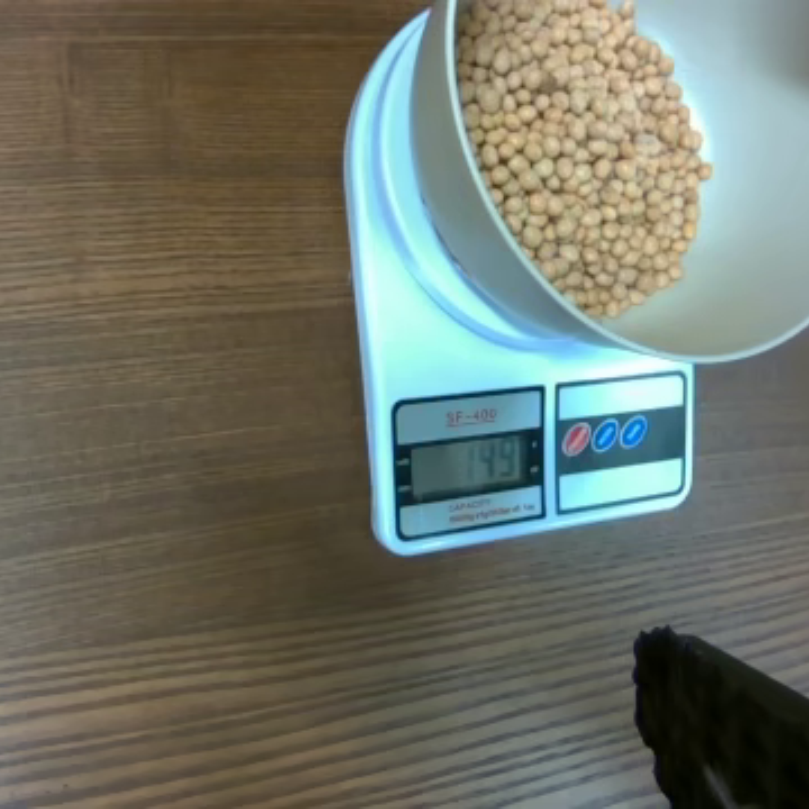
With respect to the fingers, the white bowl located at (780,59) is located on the right.
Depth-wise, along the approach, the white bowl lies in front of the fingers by 22.2 centimeters.
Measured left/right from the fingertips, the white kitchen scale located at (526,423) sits 8.5 centimeters right.
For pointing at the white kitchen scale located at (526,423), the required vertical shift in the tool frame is down.
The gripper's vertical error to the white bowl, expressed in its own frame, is 7.0 centimeters up.
